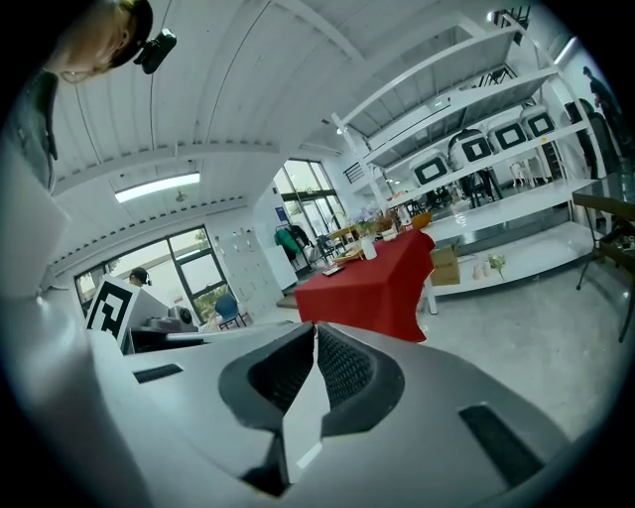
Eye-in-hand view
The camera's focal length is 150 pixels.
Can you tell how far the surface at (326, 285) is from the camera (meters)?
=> 0.71 m
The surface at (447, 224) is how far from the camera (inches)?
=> 43 in
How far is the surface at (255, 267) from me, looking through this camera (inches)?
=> 123 in
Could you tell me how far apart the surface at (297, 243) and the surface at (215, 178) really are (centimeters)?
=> 242 cm
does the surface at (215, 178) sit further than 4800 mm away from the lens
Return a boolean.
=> false
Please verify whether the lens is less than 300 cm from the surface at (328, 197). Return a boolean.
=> false
